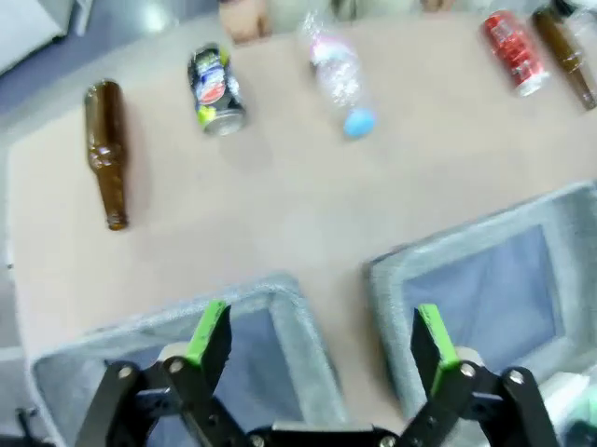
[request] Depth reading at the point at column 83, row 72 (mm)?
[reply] about 1332 millimeters
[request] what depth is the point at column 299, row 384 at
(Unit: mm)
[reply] about 329 millimeters
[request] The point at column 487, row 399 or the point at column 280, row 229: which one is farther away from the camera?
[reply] the point at column 280, row 229
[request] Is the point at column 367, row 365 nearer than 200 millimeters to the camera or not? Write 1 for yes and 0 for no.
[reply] 0
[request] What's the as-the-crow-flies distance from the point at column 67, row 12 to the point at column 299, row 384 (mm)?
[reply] about 2217 millimeters
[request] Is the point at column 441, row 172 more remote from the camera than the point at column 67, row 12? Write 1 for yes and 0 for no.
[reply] 0
